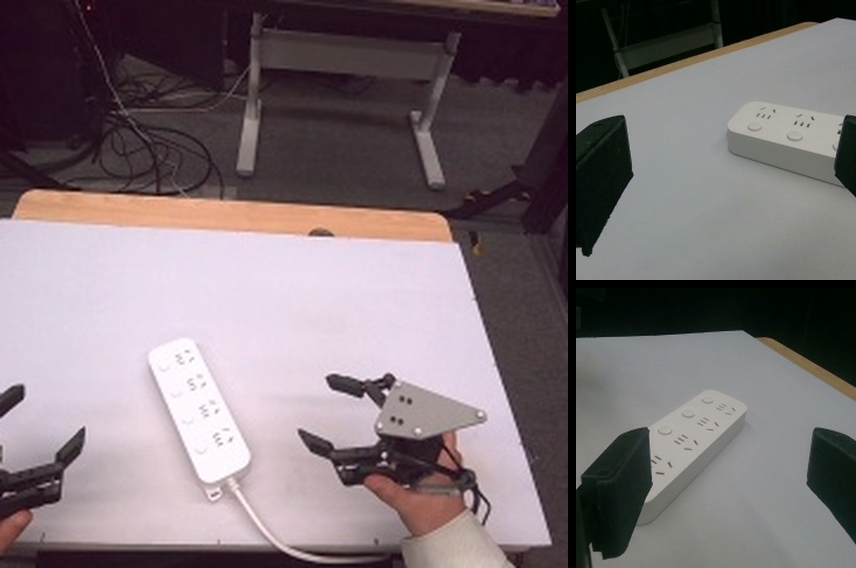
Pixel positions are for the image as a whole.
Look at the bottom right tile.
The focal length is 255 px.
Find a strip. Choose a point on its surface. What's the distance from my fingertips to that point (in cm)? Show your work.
Where the fingertips would meet: pixel (721, 442), depth ≈ 11.2 cm
Strip: pixel (694, 440), depth ≈ 27.4 cm
Forward = object depth - fingertip depth = 27.4 - 11.2 = 16.2 cm
Right of the fingertips ≈ -1.7 cm
Down from the fingertips ≈ 0.7 cm
Total distance = √(forward² + right² + down²) = √(16.2² + (-1.7)² + 0.7²) = 16.3 cm
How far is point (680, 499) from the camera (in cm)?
25.1
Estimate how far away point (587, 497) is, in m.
0.065
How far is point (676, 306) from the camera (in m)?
1.009
